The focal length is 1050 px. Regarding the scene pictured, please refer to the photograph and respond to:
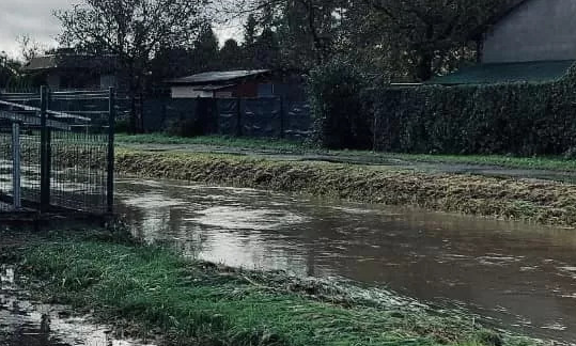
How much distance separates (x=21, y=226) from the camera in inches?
578

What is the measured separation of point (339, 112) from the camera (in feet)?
116

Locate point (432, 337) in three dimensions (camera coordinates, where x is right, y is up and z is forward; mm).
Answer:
(1160, -1332, 8450)

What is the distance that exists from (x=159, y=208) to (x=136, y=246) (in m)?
7.95

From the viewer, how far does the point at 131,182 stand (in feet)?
95.5

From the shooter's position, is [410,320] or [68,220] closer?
[410,320]

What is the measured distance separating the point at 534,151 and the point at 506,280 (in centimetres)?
1612

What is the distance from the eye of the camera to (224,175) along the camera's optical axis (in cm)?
2869

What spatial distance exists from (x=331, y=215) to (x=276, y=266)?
6917 millimetres

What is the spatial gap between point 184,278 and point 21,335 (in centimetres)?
224

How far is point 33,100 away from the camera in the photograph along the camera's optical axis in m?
16.5

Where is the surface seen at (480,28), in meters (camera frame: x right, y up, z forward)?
(7.55, 5.68, 42.13)

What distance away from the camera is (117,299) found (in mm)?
9956

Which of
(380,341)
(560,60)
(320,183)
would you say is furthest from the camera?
(560,60)

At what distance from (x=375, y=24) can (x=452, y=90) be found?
12.3m

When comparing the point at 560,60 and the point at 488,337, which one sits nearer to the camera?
the point at 488,337

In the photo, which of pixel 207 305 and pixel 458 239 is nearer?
pixel 207 305

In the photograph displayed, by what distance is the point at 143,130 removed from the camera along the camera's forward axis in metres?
47.6

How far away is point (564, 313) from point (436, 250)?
4.76 metres

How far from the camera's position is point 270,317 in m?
8.73

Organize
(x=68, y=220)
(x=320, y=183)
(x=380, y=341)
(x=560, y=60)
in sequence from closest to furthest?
(x=380, y=341)
(x=68, y=220)
(x=320, y=183)
(x=560, y=60)

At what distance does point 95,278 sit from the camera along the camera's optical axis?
431 inches

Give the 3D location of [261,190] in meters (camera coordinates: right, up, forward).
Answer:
(-0.68, -0.45, 26.27)
